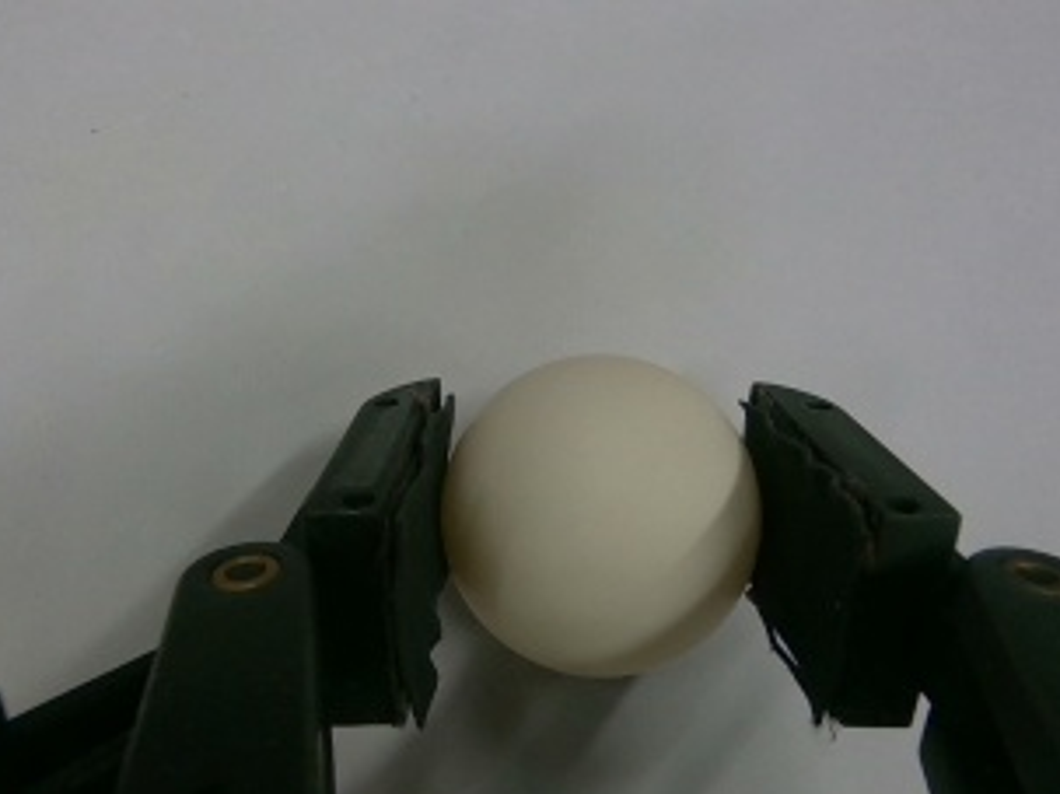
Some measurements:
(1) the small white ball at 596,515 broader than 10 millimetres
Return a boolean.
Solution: true
